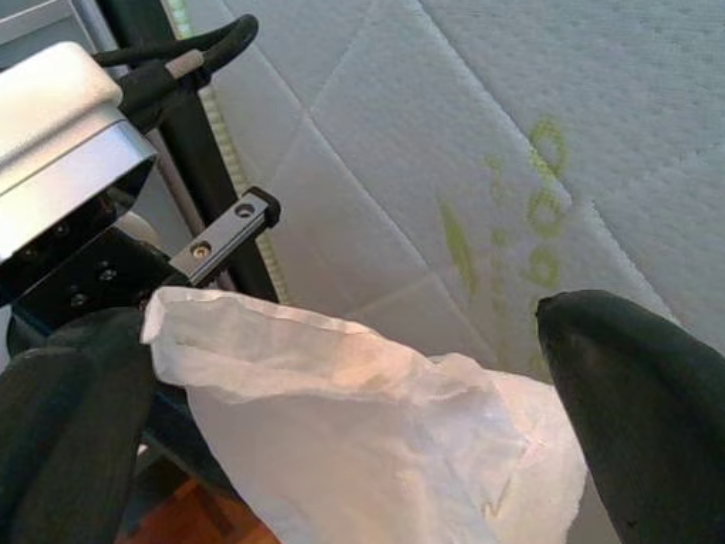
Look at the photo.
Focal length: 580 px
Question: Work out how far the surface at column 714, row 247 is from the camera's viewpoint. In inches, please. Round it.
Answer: 7 in

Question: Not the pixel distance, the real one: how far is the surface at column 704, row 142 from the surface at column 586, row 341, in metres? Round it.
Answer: 0.10 m

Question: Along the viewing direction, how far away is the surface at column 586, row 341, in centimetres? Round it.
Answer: 9 cm

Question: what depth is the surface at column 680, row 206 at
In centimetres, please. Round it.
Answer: 17 cm

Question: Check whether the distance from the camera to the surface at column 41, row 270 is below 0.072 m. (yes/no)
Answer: no

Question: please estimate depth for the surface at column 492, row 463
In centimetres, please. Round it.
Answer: 13 cm

